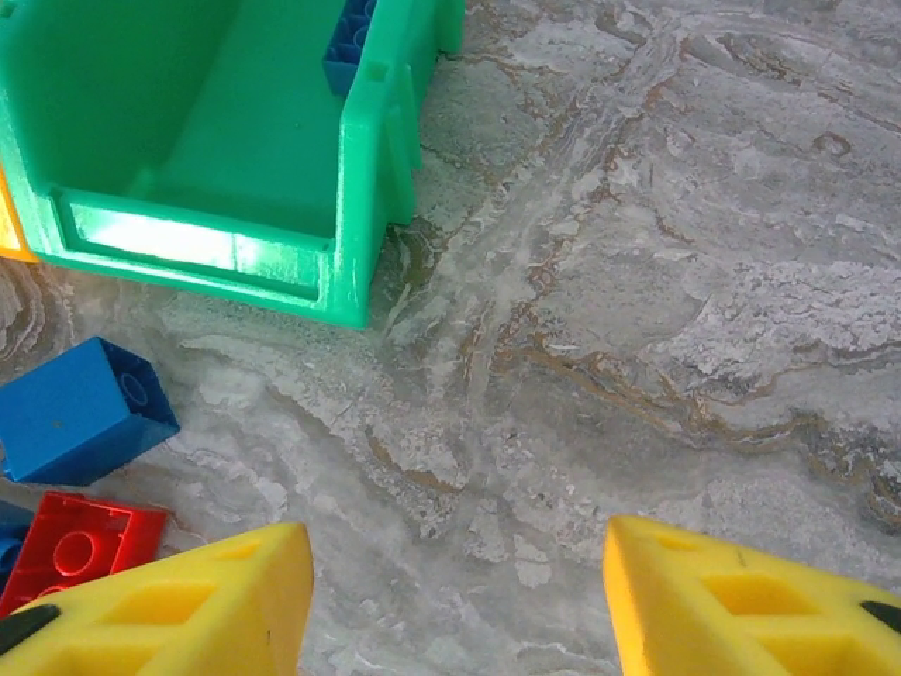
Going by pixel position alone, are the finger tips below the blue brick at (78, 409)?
Yes
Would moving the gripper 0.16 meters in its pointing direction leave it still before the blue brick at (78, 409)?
No
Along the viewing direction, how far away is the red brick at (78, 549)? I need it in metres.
Roughly 0.171 meters
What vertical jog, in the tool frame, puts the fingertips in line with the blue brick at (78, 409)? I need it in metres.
Down by 0.021 meters
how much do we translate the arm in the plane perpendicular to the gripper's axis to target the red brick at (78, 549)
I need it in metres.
Left by 0.119 meters, down by 0.061 meters
